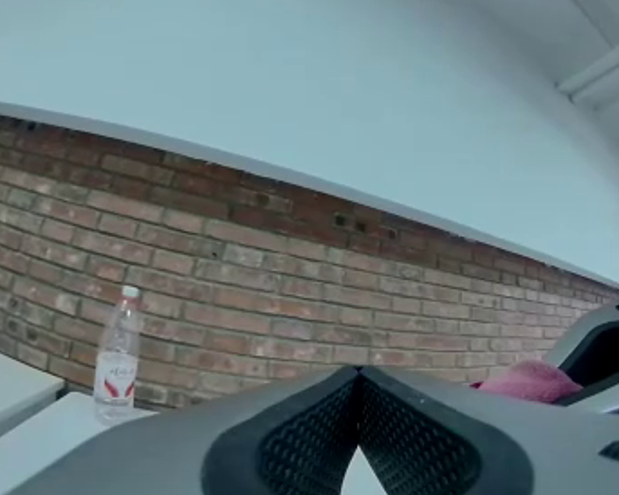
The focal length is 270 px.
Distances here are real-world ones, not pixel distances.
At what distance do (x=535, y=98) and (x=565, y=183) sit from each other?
54.6cm

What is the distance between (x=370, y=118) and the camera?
2.629 ft

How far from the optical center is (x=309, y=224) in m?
0.829

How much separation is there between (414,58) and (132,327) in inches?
50.85

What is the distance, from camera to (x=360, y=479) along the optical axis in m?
0.458

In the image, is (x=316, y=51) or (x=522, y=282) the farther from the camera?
(x=522, y=282)

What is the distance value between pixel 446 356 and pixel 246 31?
1.309 m

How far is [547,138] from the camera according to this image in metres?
1.094

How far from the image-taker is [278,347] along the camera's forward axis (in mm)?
747

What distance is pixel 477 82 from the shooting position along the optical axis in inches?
39.26

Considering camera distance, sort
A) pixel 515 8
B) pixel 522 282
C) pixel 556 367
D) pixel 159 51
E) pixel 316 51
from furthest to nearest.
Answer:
1. pixel 515 8
2. pixel 522 282
3. pixel 316 51
4. pixel 159 51
5. pixel 556 367

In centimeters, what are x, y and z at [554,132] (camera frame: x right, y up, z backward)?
(141.2, 68.1, -113.2)

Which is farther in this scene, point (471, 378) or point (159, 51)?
point (471, 378)

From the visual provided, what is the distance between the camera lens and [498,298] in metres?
0.972

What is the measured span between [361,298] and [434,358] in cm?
35.5

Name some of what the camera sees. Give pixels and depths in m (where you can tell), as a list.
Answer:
- water bottle (116, 353)
- brick wall (230, 264): 0.757 m

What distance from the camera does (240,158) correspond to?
689mm

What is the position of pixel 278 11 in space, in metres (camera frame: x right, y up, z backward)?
(-0.137, 0.830, -0.790)
